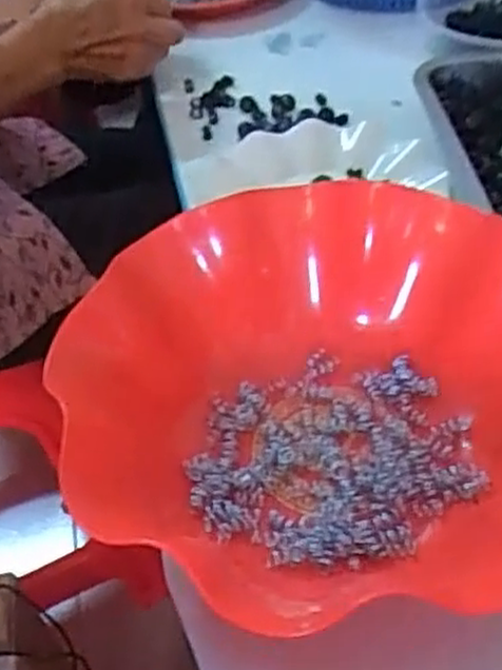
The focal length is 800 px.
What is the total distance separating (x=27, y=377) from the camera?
785 mm

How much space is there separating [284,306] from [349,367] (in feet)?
0.149

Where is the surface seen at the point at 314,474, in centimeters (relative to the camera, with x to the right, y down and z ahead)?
(2.9, 6.3, 35.6)

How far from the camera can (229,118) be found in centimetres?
75.4

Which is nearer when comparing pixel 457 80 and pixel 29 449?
pixel 457 80

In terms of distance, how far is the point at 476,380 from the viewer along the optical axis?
0.375 metres

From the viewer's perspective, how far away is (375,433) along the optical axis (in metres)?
0.367

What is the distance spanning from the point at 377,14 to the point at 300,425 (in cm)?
63.3

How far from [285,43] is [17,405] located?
1.514ft

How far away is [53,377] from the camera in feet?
1.067

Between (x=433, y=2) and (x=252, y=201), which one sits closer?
(x=252, y=201)

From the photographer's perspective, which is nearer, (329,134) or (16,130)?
(329,134)

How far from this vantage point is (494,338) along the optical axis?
0.372 meters

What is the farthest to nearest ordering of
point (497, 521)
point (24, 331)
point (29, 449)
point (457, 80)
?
point (29, 449), point (24, 331), point (457, 80), point (497, 521)

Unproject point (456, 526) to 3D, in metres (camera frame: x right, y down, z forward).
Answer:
(0.087, 0.081, 0.330)

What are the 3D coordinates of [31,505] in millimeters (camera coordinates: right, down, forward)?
(-338, 262, 1208)

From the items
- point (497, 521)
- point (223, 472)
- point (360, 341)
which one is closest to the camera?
point (497, 521)

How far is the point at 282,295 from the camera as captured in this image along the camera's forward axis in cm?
40.9

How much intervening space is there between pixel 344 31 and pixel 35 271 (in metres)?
0.398

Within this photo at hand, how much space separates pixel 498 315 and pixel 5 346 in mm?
494

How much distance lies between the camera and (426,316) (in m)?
0.403

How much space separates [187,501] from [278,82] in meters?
0.614

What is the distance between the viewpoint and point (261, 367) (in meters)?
0.398
